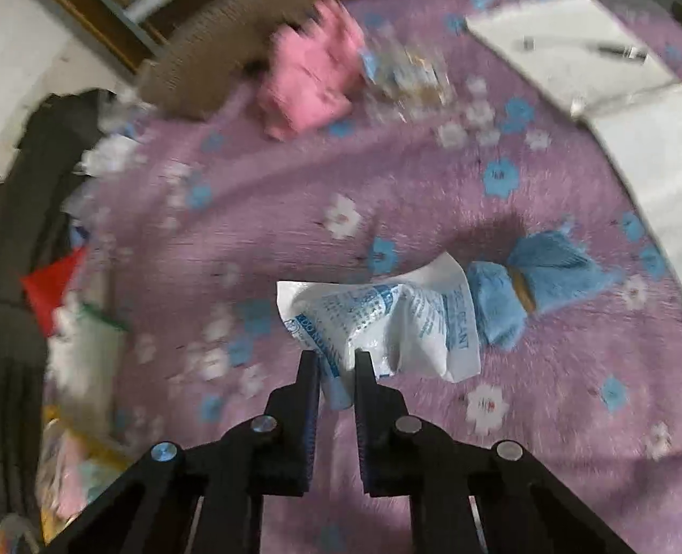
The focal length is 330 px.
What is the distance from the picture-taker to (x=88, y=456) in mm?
166

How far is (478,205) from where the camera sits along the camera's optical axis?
173 mm

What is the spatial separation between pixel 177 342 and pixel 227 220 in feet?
0.33

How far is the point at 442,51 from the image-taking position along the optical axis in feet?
0.76

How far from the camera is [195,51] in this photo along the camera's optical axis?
0.28 metres

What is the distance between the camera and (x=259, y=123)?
271mm

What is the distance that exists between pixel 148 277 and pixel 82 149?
1044mm

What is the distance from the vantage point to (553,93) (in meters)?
0.18

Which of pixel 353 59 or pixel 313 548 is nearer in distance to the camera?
pixel 313 548

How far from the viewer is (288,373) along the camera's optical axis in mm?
185

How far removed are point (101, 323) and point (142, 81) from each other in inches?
11.33

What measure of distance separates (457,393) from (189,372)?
17.6 cm

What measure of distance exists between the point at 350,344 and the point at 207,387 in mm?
130

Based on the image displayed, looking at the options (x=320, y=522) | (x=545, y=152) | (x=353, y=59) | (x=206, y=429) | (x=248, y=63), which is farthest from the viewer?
(x=248, y=63)

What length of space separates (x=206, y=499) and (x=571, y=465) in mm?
163

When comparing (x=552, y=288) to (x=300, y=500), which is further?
(x=300, y=500)

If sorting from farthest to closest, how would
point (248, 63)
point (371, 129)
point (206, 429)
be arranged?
point (248, 63)
point (371, 129)
point (206, 429)

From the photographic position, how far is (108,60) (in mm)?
1004

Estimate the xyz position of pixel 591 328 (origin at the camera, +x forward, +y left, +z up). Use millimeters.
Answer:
(135, -131, -27)

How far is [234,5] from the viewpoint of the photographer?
10.32 inches

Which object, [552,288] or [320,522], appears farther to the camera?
[320,522]

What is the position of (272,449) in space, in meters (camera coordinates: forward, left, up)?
(0.071, 0.016, -0.042)

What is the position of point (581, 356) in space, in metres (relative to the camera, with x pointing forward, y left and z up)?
(0.133, -0.123, -0.041)
